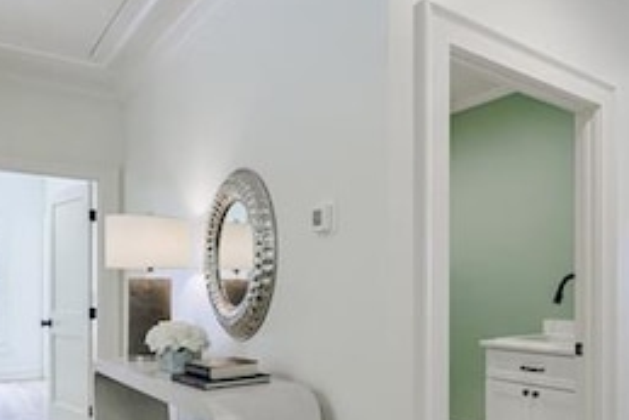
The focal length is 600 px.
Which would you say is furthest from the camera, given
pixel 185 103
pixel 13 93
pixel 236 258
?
pixel 13 93

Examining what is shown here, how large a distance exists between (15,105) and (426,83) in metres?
3.77

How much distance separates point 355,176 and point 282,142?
631mm

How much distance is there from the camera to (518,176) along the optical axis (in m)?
4.21

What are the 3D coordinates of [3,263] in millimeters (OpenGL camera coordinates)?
(-3864, -806, -9439)

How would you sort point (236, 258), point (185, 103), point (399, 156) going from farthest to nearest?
point (185, 103) > point (236, 258) > point (399, 156)

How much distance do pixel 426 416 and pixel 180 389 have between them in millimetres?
941

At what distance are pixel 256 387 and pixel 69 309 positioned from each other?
3616 mm

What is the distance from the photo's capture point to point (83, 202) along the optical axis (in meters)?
5.31

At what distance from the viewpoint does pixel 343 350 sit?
210 cm

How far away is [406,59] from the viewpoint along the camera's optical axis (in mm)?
2004

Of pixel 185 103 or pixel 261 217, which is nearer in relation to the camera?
pixel 261 217

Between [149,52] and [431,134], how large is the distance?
2.83 m

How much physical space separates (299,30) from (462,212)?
8.26 feet

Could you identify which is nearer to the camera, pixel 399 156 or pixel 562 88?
pixel 399 156

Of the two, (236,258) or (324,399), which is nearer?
(324,399)

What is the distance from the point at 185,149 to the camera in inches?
153

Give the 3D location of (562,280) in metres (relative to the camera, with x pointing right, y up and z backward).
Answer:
(1.62, -0.45, -3.69)

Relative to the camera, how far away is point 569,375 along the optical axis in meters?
2.77

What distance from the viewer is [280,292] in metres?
2.60

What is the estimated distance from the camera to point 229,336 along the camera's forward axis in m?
3.09

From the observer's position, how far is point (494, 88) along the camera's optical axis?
433 cm

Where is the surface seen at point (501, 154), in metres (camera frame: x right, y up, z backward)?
(1.40, 0.43, -4.38)
